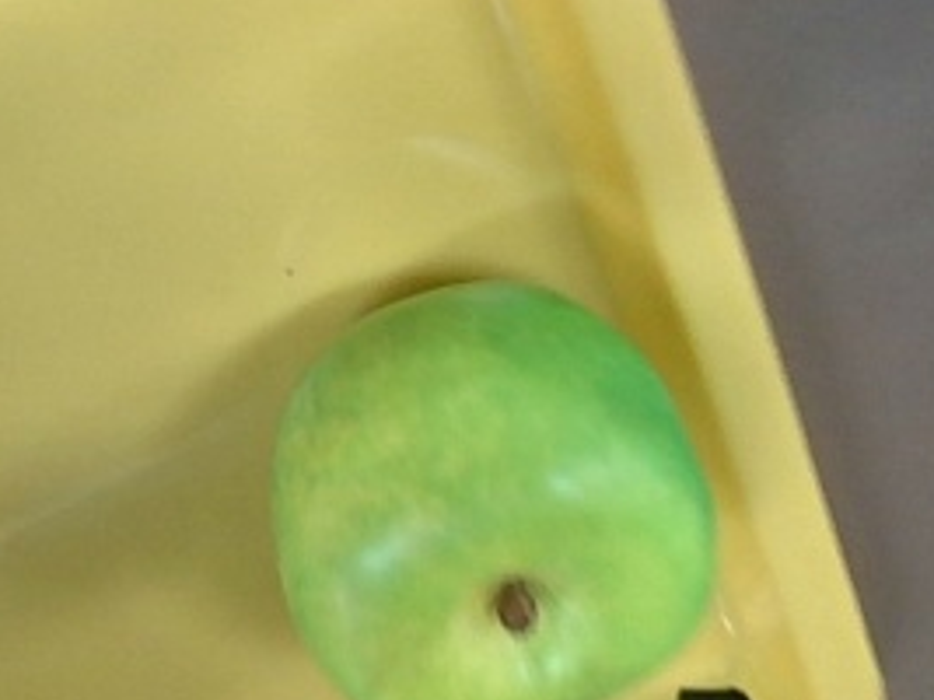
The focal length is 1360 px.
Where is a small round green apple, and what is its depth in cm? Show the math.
Pixel: (494, 512)
Endpoints: (287, 609), (675, 415)
Size in the image = sqrt((675 - 287)^2 + (609 - 415)^2) = 434 px
Physical size ≈ 7.5 cm
Depth = focal length * physical size / size in the image = 1360 * 7.5 / 434 = 23.5 cm
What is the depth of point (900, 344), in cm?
29.2
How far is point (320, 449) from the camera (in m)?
0.235
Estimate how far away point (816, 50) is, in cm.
26.4
